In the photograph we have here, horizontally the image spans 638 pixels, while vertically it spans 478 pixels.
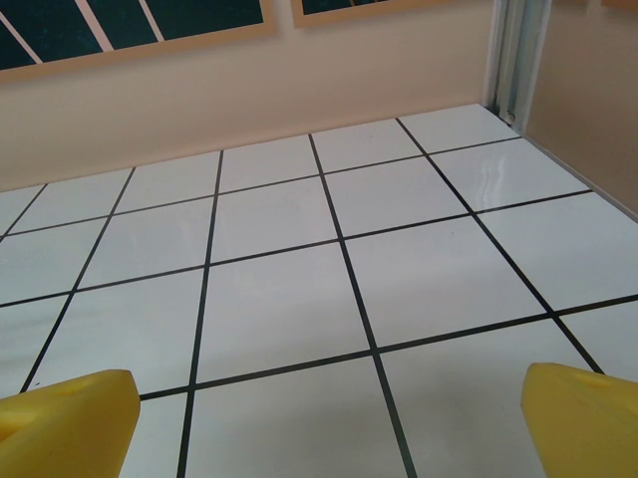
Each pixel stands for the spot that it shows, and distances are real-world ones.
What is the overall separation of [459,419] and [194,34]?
426 millimetres

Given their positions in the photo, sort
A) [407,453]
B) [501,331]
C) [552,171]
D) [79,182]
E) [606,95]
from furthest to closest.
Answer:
[79,182]
[606,95]
[552,171]
[501,331]
[407,453]

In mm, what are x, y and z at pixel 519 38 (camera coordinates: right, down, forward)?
(221, -225, 428)

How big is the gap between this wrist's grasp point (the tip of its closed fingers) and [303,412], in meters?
0.110

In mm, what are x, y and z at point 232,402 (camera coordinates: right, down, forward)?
(-44, 81, 200)

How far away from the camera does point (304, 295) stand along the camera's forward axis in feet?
0.827

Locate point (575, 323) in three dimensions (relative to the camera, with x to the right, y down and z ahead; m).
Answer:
(0.138, 0.043, 0.209)

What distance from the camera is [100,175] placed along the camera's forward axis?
1.435 ft

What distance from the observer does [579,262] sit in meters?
0.242

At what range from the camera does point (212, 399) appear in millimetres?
203

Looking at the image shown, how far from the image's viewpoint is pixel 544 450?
0.278ft

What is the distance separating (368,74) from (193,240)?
28.9cm

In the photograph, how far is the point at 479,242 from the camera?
0.880 ft

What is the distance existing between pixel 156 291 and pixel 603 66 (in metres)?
0.418

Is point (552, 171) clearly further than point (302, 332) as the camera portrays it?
Yes

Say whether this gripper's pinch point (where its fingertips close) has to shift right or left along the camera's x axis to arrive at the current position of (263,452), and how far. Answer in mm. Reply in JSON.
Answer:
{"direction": "left", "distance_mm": 27}

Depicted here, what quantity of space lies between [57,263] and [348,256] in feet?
0.777

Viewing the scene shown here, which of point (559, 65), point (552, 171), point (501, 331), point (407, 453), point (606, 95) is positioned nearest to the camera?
point (407, 453)

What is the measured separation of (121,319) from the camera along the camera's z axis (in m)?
0.258

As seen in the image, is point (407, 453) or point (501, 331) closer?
point (407, 453)

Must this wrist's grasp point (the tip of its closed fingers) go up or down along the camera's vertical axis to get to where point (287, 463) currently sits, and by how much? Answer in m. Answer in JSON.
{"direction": "down", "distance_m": 0.064}

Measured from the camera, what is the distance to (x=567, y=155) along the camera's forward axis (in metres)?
0.405

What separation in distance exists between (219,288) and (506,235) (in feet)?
0.656

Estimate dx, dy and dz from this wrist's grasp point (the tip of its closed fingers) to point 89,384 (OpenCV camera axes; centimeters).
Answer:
(-5.0, -0.5, -1.2)

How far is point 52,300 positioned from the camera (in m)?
0.281

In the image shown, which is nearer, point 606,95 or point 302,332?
point 302,332

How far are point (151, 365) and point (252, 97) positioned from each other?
33.4 cm
